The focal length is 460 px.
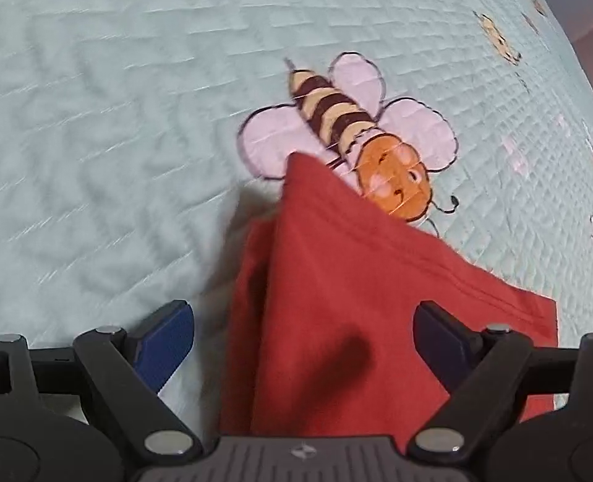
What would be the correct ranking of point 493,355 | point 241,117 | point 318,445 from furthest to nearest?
point 241,117, point 493,355, point 318,445

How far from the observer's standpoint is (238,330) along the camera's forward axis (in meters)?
0.151

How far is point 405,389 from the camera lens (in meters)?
0.172

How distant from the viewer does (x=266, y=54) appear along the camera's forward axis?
216 mm

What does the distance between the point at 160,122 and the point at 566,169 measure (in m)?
0.585

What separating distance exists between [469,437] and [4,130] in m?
0.146

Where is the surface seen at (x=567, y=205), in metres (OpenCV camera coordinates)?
(0.341, -0.038, 0.506)

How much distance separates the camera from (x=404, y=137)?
27.7 cm

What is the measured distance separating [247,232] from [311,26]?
5.90 inches

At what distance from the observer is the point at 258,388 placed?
0.456 ft

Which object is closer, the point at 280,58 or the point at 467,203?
the point at 280,58

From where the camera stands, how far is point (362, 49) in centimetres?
28.3

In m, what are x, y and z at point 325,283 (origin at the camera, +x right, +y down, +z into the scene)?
(0.010, 0.015, 0.166)

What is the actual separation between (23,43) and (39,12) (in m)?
0.017

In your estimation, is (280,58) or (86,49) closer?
(86,49)

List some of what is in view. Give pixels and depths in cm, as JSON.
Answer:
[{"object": "printed bee", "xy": [360, 142], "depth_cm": 24.3}, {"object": "mint bee-print bedspread", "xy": [63, 25], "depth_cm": 14.4}, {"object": "red garment", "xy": [342, 309], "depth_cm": 16.8}]

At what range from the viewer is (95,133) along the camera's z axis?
143mm

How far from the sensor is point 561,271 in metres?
0.406
